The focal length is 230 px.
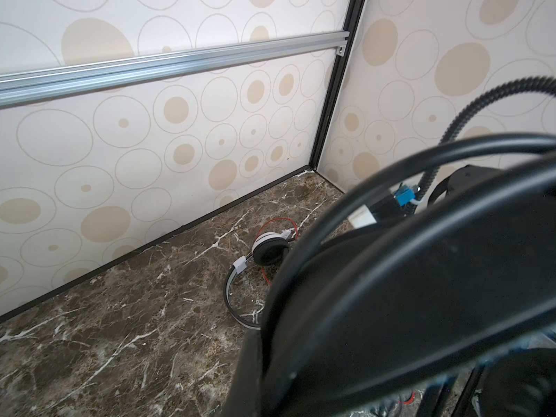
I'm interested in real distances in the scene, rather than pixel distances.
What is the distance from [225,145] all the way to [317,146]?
1.400ft

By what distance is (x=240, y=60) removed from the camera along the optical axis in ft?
1.702

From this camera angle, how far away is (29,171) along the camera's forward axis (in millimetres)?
401

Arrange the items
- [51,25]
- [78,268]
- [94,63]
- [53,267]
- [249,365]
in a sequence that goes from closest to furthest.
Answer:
[249,365], [51,25], [94,63], [53,267], [78,268]

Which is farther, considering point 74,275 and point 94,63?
point 74,275

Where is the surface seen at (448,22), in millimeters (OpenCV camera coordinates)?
(391, -400, 555)

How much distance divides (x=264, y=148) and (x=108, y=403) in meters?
0.697

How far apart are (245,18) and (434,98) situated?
0.509 meters

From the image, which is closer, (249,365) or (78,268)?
(249,365)

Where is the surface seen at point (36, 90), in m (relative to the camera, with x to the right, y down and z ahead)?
(-0.358, -0.164, 0.328)

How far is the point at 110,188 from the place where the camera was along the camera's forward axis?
0.518 metres

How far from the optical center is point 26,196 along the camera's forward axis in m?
0.419

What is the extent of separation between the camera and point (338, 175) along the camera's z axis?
0.970 metres

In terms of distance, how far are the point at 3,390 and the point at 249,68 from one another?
79.8 centimetres

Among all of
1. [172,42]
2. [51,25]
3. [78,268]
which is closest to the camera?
[51,25]

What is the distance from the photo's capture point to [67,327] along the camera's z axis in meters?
0.491

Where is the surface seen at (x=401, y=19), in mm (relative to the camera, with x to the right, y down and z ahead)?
(318, -456, 619)

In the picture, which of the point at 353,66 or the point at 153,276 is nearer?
the point at 153,276

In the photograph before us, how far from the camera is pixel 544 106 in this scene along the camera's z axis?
1.645ft

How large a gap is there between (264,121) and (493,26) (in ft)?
1.785

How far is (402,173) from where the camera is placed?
7.1 centimetres

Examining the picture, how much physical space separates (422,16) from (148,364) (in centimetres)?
97.0

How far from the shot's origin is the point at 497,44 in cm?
51.3
